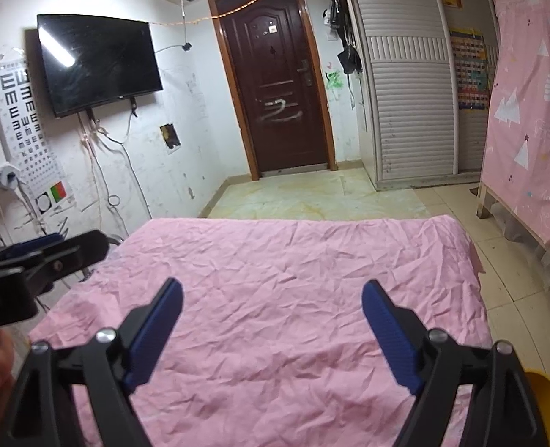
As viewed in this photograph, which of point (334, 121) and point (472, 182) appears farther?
point (334, 121)

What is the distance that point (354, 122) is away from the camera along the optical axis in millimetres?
2325

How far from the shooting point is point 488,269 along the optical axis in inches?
40.76

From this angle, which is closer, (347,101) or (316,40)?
(316,40)

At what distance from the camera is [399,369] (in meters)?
0.067

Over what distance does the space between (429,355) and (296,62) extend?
2597 mm

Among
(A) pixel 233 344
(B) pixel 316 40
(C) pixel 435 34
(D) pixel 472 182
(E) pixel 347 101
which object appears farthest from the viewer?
(E) pixel 347 101

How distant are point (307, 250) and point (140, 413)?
0.277 metres

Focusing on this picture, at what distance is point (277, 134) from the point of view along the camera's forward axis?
2.540 meters

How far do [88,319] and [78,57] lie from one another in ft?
4.162

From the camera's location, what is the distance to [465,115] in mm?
1576

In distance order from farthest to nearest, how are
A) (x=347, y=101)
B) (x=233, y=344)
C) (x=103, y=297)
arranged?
1. (x=347, y=101)
2. (x=103, y=297)
3. (x=233, y=344)

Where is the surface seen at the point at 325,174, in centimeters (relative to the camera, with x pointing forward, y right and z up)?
(252.5, 50.0, 48.1)

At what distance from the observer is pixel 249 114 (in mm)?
2463

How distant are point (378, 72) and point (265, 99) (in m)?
1.194

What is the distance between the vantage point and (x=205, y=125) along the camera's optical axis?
2.381 meters

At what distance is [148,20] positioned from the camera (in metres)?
1.357

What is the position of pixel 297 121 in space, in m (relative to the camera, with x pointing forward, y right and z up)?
(2.440, 0.224, 1.008)

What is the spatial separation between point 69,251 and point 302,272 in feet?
0.820

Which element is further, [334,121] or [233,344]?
[334,121]

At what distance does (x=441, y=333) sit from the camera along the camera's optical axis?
0.067 meters

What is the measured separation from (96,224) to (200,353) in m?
1.157

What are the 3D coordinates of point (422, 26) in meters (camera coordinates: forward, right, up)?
(1.264, 1.094, 1.433)
